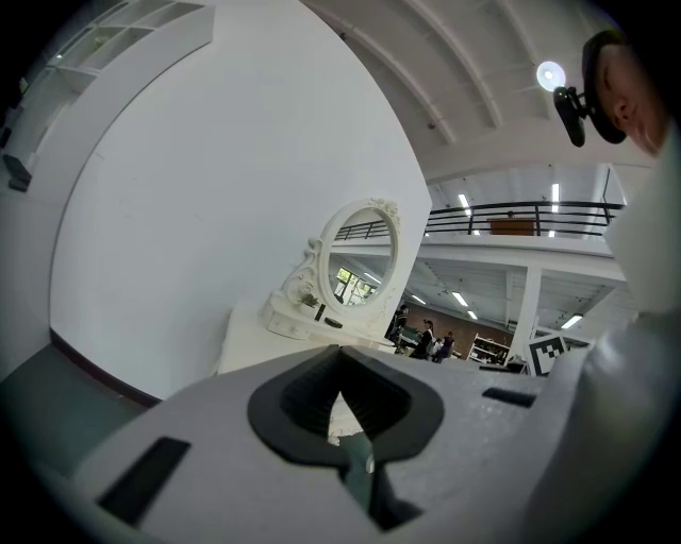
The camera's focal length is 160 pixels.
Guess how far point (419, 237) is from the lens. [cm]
About 120.4 cm
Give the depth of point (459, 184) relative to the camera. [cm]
About 435.2 cm
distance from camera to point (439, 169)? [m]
About 3.808 m
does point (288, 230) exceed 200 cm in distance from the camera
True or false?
False
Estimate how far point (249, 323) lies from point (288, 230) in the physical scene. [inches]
About 16.3 in
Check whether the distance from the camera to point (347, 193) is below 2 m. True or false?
True
